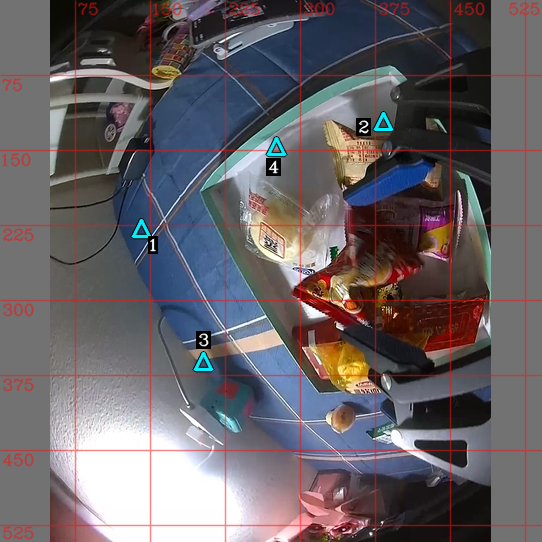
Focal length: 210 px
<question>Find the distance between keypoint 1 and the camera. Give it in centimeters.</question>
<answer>31.9 centimeters</answer>
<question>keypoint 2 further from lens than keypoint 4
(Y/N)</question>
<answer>N</answer>
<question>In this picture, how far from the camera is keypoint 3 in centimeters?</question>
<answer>37.9 centimeters</answer>
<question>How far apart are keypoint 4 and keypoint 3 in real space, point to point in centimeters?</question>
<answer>40.7 centimeters</answer>
